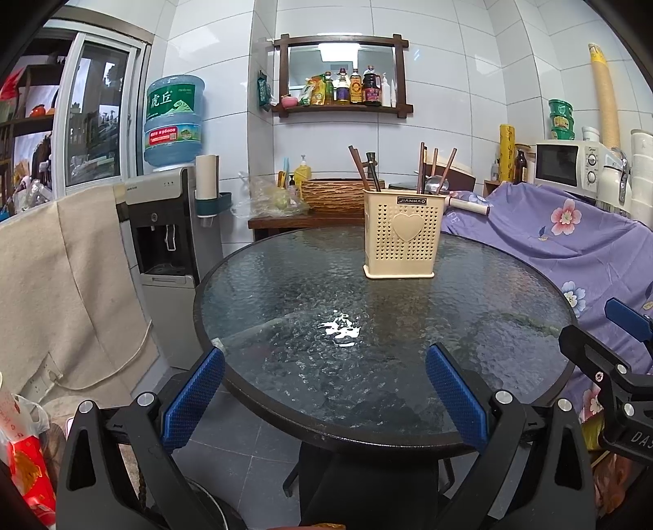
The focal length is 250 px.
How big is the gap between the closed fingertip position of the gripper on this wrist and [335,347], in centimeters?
16.0

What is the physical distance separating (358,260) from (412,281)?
0.140m

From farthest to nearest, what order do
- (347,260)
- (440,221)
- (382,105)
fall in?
(382,105), (347,260), (440,221)

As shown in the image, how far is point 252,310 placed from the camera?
0.357 meters

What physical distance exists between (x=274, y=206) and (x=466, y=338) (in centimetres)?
94.6

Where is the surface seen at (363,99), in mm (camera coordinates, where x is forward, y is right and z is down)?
(1066, 196, -912)

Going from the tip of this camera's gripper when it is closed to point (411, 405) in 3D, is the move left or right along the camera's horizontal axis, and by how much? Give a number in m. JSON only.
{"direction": "right", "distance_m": 0.078}

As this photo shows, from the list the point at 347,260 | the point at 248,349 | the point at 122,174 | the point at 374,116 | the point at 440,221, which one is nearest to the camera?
the point at 248,349

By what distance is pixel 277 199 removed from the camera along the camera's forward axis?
103.4cm

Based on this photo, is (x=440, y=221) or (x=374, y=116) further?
(x=374, y=116)

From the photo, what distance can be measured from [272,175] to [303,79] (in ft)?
2.048

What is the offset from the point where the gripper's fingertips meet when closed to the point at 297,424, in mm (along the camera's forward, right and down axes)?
(52, -24, 91)

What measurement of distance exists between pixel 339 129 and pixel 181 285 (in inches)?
44.63

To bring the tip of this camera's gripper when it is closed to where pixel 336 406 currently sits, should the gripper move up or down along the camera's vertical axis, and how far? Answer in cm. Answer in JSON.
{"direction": "down", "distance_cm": 8.4}

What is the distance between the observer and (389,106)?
1085 millimetres

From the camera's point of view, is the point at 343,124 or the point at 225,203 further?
the point at 343,124

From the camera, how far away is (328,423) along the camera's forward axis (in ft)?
0.600

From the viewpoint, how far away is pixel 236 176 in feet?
3.217

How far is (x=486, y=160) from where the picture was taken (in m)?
1.210

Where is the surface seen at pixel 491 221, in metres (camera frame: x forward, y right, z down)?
(0.839, 0.668, -0.214)

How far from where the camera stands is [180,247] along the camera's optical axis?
0.846 metres

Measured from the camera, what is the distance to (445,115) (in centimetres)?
113.6

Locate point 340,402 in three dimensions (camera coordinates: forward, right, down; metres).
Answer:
(0.207, 0.013, 0.117)

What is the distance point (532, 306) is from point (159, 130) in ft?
3.978

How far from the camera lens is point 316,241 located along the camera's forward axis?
67.9 cm

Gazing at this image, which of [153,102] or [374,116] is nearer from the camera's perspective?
[153,102]

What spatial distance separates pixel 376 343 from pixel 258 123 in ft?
3.749
